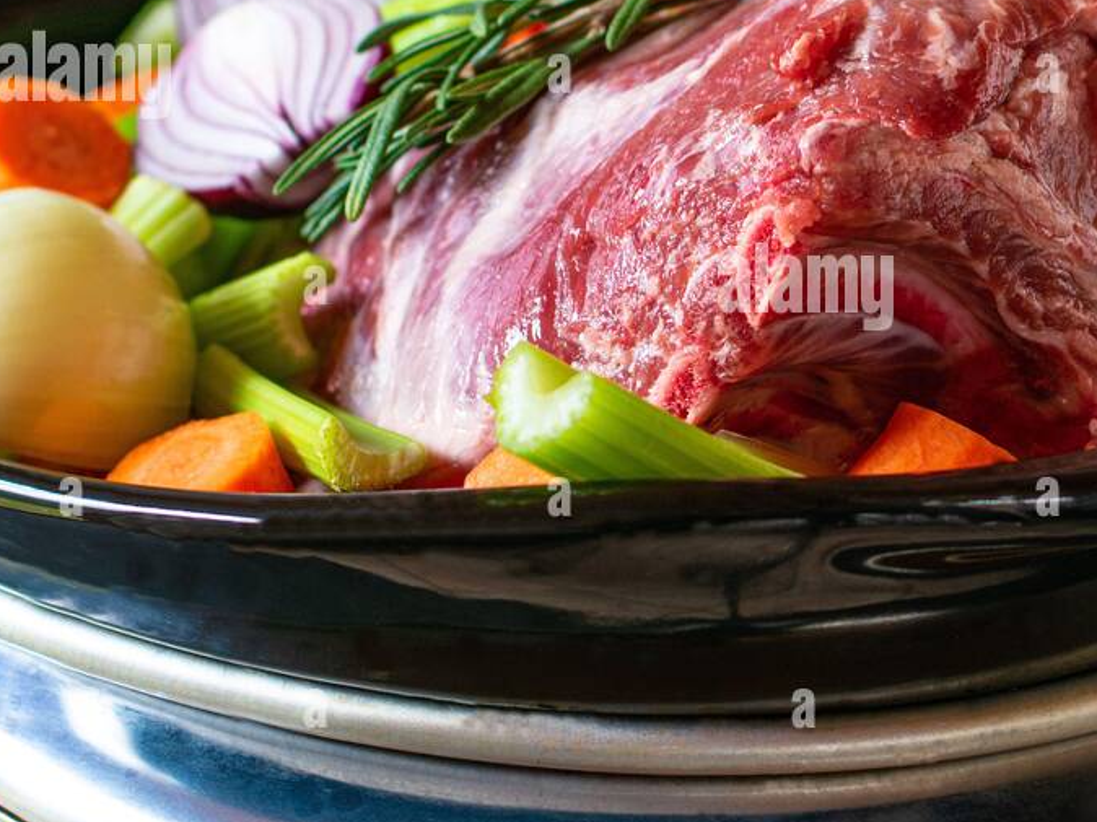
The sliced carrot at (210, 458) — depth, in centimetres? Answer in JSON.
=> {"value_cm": 74.9}
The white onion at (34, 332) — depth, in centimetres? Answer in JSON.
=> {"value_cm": 75.2}
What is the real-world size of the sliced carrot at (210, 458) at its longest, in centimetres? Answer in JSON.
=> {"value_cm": 3.7}
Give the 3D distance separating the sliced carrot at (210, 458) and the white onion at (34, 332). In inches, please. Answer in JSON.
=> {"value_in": 1.8}
